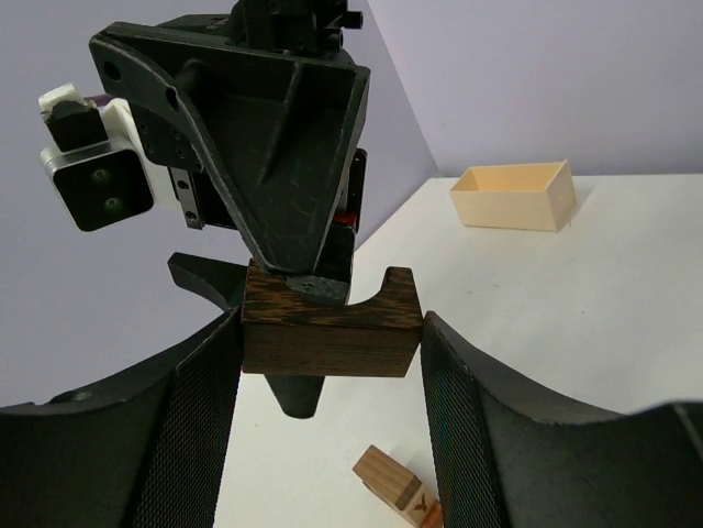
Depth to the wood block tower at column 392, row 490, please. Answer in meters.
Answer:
Approximately 0.370 m.
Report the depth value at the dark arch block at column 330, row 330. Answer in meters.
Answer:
Roughly 0.138 m from the viewpoint.
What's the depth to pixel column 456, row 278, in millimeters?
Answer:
641 mm, roughly.
